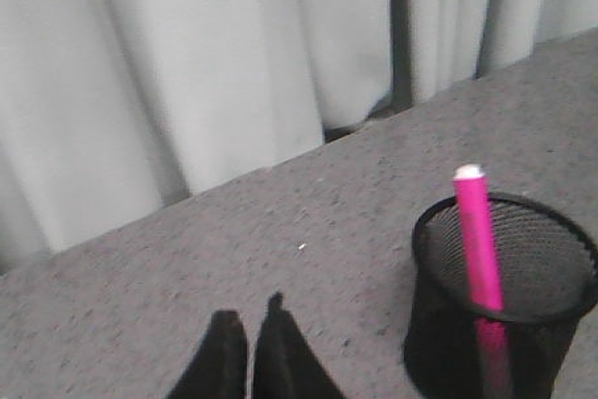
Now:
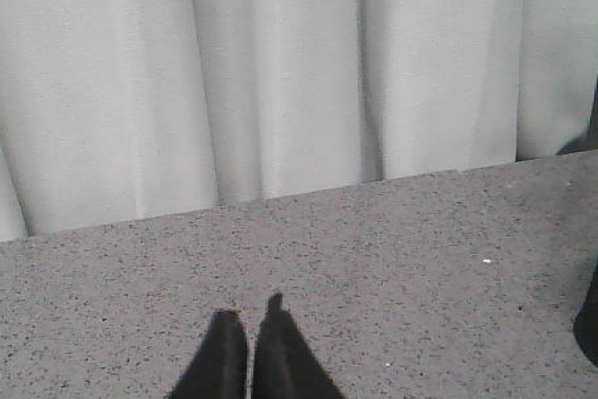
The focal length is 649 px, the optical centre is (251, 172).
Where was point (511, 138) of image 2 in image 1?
[315, 120]
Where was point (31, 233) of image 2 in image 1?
out of view
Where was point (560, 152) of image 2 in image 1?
[369, 116]
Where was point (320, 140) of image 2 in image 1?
[100, 178]
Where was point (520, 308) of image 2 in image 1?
[347, 344]
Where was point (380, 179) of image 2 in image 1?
[184, 193]
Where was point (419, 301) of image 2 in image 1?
hidden
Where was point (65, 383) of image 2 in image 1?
out of view
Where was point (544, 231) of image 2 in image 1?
[361, 232]
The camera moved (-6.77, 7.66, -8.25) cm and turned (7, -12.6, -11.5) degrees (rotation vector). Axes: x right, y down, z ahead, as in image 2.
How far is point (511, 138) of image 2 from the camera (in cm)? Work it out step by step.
In image 1: (315, 120)
Lens distortion: small
Without the rotation = (315, 120) rotated by (-7, 12.6, 11.5) degrees = (465, 228)
Disparity in y = 228 − 138 = 90 px
Pixels from centre = 228 − 172 = 56 px
Depth = (focal length × move down − pixels from centre × move ahead) ÷ disparity = (649 × 7.66 − 56 × (-8.25)) ÷ 90 = (4971.34 − (-462)) ÷ 90 = 5433.34 ÷ 90 = 60.4 cm
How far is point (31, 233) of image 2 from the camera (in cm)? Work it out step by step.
In image 1: out of view, so can't triangulate
Depth ≈ 56.6 cm
